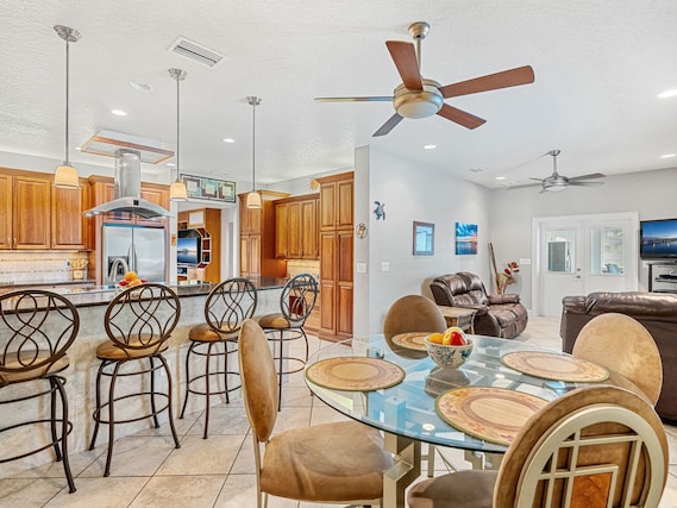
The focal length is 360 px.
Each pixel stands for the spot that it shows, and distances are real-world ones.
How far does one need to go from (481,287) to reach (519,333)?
979mm

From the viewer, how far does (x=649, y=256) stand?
5.81 meters

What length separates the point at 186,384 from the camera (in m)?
3.00

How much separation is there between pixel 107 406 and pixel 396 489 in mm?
2243

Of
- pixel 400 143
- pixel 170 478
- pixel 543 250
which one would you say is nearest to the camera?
pixel 170 478

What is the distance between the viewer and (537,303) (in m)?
7.17

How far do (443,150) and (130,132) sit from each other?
388cm

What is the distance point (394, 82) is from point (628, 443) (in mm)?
2757

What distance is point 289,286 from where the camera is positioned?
130 inches

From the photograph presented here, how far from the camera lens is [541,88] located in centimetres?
298

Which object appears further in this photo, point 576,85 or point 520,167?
point 520,167

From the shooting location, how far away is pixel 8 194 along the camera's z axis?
15.7 feet

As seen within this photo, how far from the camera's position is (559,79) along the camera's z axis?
9.21ft

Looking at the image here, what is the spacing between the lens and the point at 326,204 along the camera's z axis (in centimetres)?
553

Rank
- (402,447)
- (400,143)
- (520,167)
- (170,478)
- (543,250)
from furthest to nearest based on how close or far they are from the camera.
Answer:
(543,250) → (520,167) → (400,143) → (170,478) → (402,447)

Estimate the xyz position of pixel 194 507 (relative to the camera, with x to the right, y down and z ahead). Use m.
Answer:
(-0.75, 1.33, 1.93)

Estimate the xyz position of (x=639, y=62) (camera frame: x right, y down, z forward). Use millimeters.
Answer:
(2142, -1362, 2529)

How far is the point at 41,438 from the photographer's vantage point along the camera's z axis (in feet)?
7.62

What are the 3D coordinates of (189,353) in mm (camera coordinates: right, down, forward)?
(-1196, 806, 2973)

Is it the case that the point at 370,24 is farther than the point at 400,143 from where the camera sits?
No

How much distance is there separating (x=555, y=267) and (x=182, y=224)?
8.27 metres

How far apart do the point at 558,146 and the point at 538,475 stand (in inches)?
194

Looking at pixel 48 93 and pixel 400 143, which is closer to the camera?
pixel 48 93
